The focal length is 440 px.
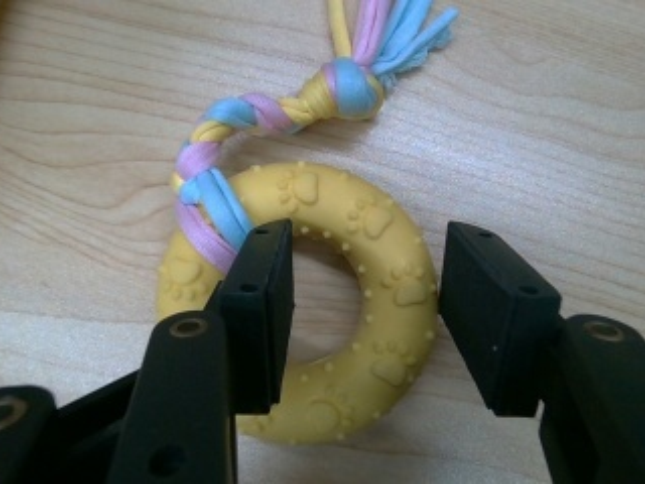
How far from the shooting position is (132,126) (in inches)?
5.00

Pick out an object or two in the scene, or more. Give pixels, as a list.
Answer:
- braided rope (248, 115)
- ring toy (398, 293)

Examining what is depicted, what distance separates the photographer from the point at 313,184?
3.56 inches

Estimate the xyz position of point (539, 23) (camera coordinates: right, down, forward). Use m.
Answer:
(0.063, -0.064, 0.125)

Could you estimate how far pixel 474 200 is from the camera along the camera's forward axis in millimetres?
122

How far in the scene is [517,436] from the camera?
117mm

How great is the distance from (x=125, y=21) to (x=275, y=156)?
0.199 ft

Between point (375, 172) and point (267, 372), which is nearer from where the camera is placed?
point (267, 372)

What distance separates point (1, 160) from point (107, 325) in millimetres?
58

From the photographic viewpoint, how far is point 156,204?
0.125 m

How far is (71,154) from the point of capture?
0.417 ft

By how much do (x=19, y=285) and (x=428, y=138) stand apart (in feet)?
0.404

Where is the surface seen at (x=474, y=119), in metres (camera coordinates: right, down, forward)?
(0.043, -0.035, 0.124)

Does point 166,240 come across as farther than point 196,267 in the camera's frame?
Yes

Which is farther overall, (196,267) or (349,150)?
(349,150)

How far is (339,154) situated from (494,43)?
0.056 meters

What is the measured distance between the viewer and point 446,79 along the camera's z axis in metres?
0.125

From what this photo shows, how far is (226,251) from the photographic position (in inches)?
3.44
